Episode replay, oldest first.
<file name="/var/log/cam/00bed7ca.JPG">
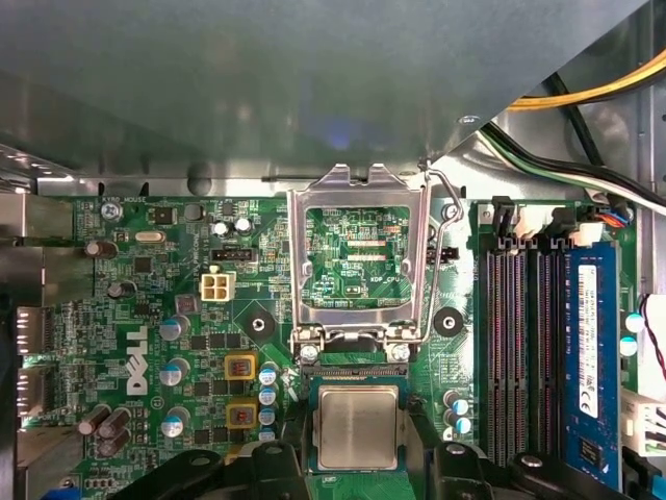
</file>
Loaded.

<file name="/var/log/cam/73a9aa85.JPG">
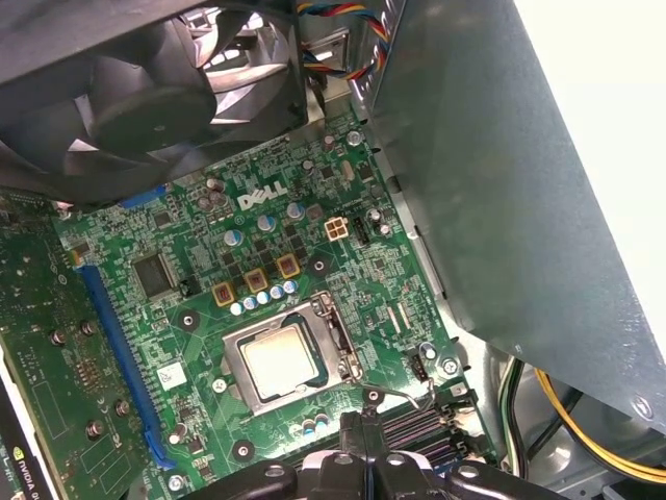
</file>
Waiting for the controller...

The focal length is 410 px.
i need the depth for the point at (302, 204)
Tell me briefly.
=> 22.2 cm.
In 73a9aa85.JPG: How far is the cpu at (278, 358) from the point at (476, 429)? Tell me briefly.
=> Somewhere around 10.6 cm.
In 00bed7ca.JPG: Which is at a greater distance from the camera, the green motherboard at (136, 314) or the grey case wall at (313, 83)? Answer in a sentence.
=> It's the green motherboard.
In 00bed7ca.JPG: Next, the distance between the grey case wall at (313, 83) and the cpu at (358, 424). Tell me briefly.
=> Straight line: 12.3 cm.
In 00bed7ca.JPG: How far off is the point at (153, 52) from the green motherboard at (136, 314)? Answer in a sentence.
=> I get 11.8 cm.
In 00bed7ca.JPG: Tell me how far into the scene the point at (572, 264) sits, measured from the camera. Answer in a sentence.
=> It's 15.7 cm away.
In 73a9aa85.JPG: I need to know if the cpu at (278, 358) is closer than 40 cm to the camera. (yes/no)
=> Yes.
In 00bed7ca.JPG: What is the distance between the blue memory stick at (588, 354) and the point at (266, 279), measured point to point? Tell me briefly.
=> Approximately 12.2 cm.
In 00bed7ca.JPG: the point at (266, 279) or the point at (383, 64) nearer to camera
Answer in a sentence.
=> The point at (383, 64) is closer to the camera.
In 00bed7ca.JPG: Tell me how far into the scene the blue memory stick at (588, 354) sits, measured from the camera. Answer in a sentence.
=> That's 14.7 cm.
